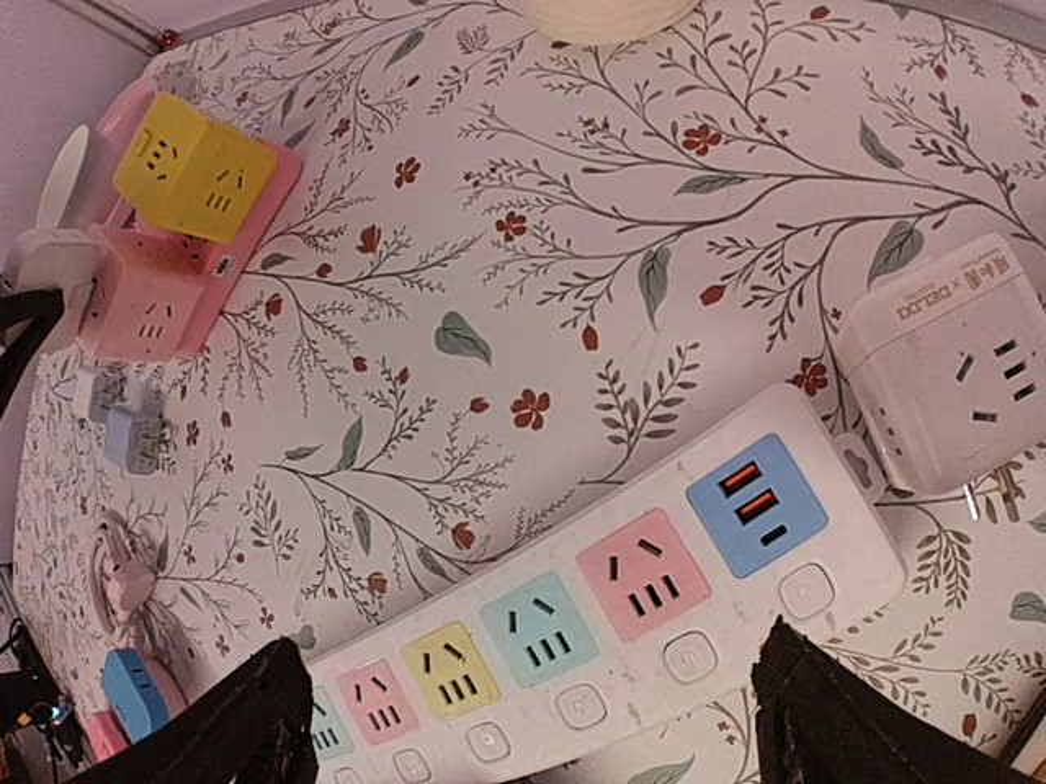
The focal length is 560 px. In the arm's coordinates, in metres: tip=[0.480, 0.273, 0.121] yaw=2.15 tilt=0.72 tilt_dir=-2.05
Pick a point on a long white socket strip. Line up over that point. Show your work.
Long white socket strip: pixel (448, 709)
Spot straight below the gripper: (633, 592)
Gap right in the image ≈ -0.071 m
Gap up in the image ≈ -0.052 m
Image right, in the arm's axes = (cos(yaw), sin(yaw)) = (cos(2.15), sin(2.15)) = (-0.547, 0.837)
Image up, in the arm's axes = (-sin(yaw), cos(yaw)) = (-0.837, -0.547)
Move = gap right × image right + gap up × image up = -0.071 × (-0.547, 0.837) + (-0.052) × (-0.837, -0.547) = (0.082, -0.031) m
Target = tip + move = (0.480, 0.273) + (0.082, -0.031) = (0.562, 0.242) m
Length of the move = √(0.082² + (-0.031)²) = 0.088 m
Lined up to begin with (within 0.02 m)? 0.088 ≥ 0.02, so no
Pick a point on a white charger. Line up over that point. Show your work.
White charger: pixel (942, 350)
Spot straight below the gripper: (633, 592)
Gap right in the image ≈ 0.094 m
Gap up in the image ≈ 0.063 m
Image right, in the arm's axes = (cos(yaw), sin(yaw)) = (cos(2.15), sin(2.15)) = (-0.547, 0.837)
Image up, in the arm's axes = (-sin(yaw), cos(yaw)) = (-0.837, -0.547)
Move = gap right × image right + gap up × image up = 0.094 × (-0.547, 0.837) + 0.063 × (-0.837, -0.547) = (-0.104, 0.044) m
Target = tip + move = (0.480, 0.273) + (-0.104, 0.044) = (0.376, 0.317) m
Length of the move = √((-0.104)² + 0.044²) = 0.113 m
Lined up to begin with (within 0.02 m)? 0.113 ≥ 0.02, so no
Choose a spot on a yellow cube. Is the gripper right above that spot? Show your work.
Yellow cube: pixel (193, 175)
Spot straight below the gripper: (633, 592)
Gap right in the image ≈ -0.195 m
Gap up in the image ≈ 0.186 m
Image right, in the arm's axes = (cos(yaw), sin(yaw)) = (cos(2.15), sin(2.15)) = (-0.547, 0.837)
Image up, in the arm's axes = (-sin(yaw), cos(yaw)) = (-0.837, -0.547)
Move = gap right × image right + gap up × image up = -0.195 × (-0.547, 0.837) + 0.186 × (-0.837, -0.547) = (-0.049, -0.265) m
Target = tip + move = (0.480, 0.273) + (-0.049, -0.265) = (0.431, 0.008) m
Length of the move = √((-0.049)² + (-0.265)²) = 0.269 m
Lined up (within 0.02 m)? 0.269 ≥ 0.02, so no
